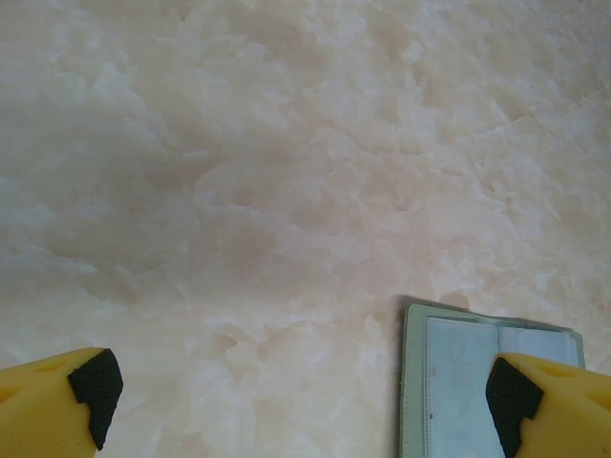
i need the depth for the surface at column 99, row 434 -> about 8.7 centimetres
i need the depth for the surface at column 389, row 361 -> about 22.8 centimetres
i need the depth for the surface at column 374, row 345 -> about 22.8 centimetres
i need the depth for the surface at column 219, row 370 -> about 19.5 centimetres
i need the depth for the surface at column 410, row 228 -> about 25.7 centimetres
i need the depth for the surface at column 196, row 396 -> about 18.9 centimetres
